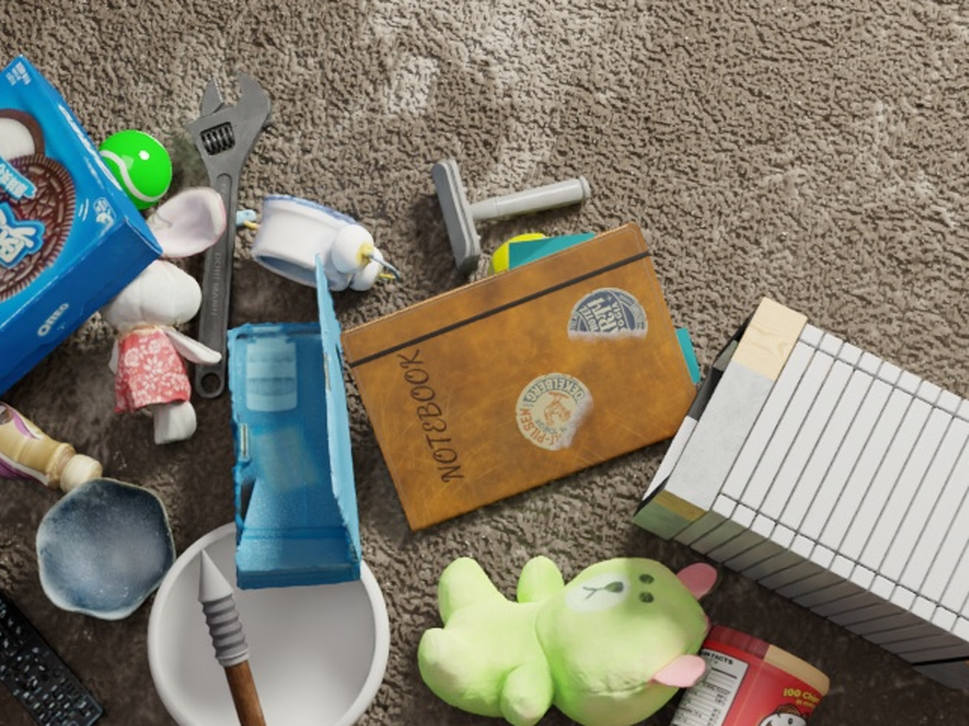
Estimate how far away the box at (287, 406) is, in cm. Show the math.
Edge pixels: (315, 263), (334, 584)
True span ≈ 23.1 cm
Span in the image = √((334 − 315)² + (584 − 263)²) = 322 px
Focal length ≈ 1380 px
Distance = focal length × true span ÷ span in the image = 1380 × 23.1 ÷ 322 = 99.0 cm
